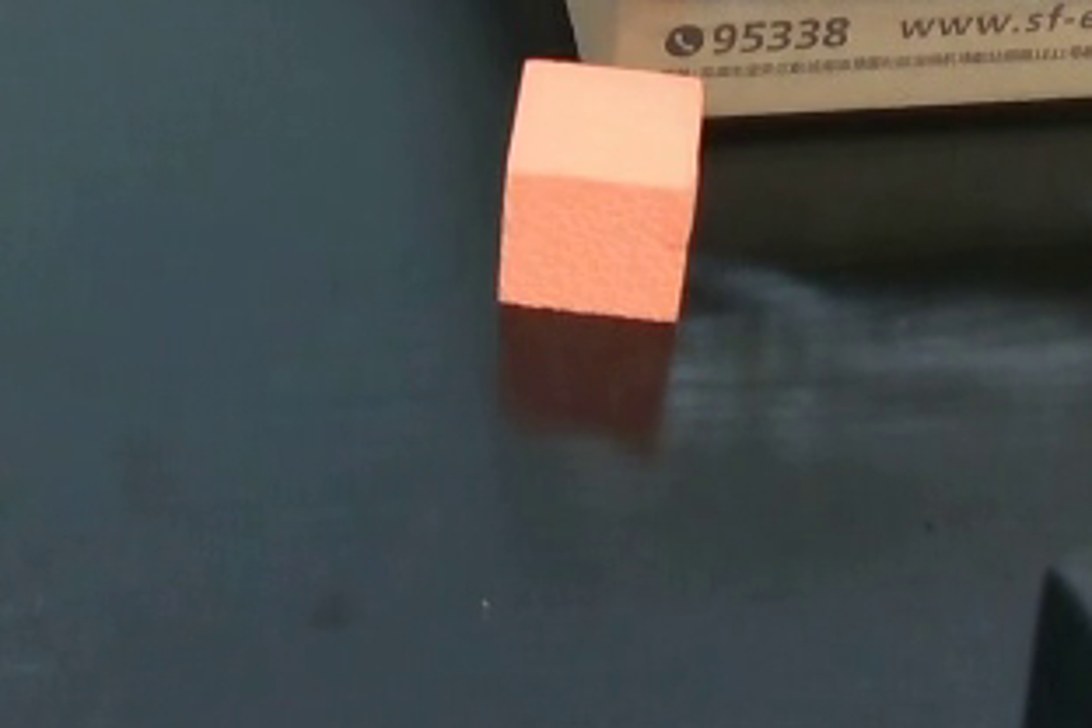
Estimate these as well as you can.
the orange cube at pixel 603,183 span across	3.8 centimetres
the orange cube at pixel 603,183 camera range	41.4 centimetres
